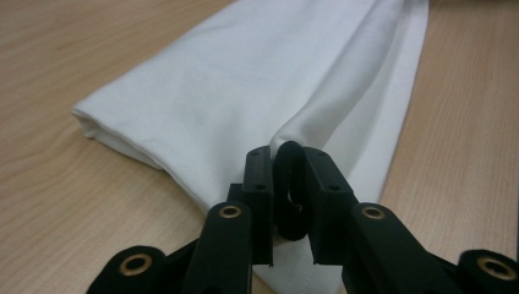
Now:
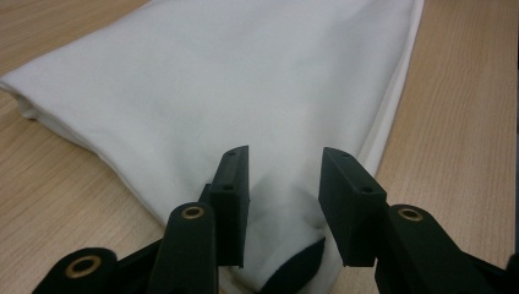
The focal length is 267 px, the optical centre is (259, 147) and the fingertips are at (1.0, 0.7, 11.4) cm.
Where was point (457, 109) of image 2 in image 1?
[462, 122]
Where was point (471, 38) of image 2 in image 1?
[477, 57]
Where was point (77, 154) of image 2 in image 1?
[129, 165]
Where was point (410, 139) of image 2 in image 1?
[419, 149]
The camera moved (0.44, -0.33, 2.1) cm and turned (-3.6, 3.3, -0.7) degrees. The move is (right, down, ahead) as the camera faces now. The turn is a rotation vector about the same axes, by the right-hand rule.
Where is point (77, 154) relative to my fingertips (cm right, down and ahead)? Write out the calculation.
Match in image 1: (129, 165)
Lens distortion: small
With the camera's turn undone = (129, 165) rotated by (3.6, -3.3, 0.7) degrees = (110, 147)
Disparity in x = 110 − 77 = 33 px
Pixels from centre = 110 − 259 = -149 px
Depth = (focal length × move right − pixels from centre × move ahead) / disparity = (267 × 0.44 − (-149) × 2.1) / 33 = (117.48 − (-312.9)) / 33 = 430.38 / 33 = 13.0 cm
Right of the camera ≈ -9.0 cm
Down from the camera ≈ 0.4 cm
Offset = (right, down, depth) − fingertips = (-9.0, 0.4, 13.0) − (1.0, 0.7, 11.4) = (-10.0, -0.3, 1.6) cm
If I closed now, would that point be between the fingertips? no
